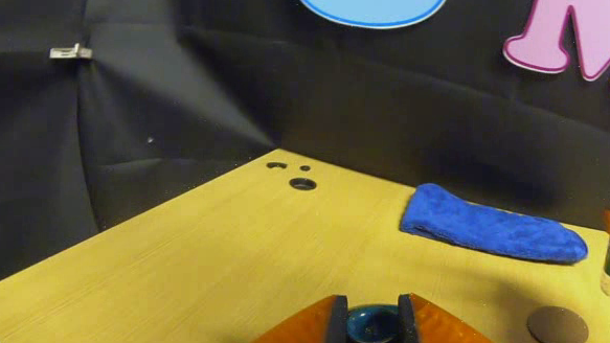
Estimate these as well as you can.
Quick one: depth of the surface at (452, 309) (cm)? 35.6 centimeters.
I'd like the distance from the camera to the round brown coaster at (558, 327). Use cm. 28.8 centimeters.
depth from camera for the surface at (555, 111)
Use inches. 17.8 inches.
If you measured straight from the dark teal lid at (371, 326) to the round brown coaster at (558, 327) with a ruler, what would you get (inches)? 14.5 inches.
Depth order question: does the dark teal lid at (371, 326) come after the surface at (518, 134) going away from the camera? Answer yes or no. No.
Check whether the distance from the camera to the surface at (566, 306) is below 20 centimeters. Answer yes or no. No.
